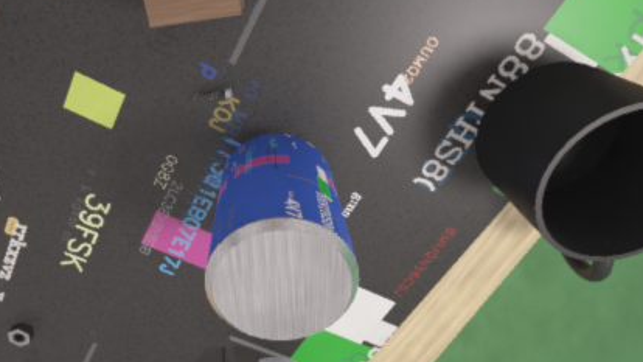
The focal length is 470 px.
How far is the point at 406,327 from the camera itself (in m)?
0.393

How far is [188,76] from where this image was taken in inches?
10.92

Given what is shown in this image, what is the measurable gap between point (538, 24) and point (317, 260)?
0.194m

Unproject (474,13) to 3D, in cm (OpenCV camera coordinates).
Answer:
(8.6, -9.6, 28.2)

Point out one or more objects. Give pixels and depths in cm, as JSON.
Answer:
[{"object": "mug", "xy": [608, 170], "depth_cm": 32.3}, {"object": "can", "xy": [280, 243], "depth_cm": 20.8}, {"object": "nut", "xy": [20, 334], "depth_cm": 35.3}, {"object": "bolt", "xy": [215, 93], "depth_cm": 27.9}]

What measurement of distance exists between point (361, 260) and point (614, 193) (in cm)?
16.4

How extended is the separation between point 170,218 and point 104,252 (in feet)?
0.192

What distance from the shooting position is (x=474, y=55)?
0.962 feet

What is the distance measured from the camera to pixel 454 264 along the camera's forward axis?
0.368 m

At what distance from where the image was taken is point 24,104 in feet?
0.892

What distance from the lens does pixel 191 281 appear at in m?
0.348

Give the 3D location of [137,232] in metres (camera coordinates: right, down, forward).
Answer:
(-0.133, 0.037, 0.322)

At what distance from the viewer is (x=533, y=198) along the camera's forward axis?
25.5 cm

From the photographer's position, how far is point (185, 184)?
1.016 feet
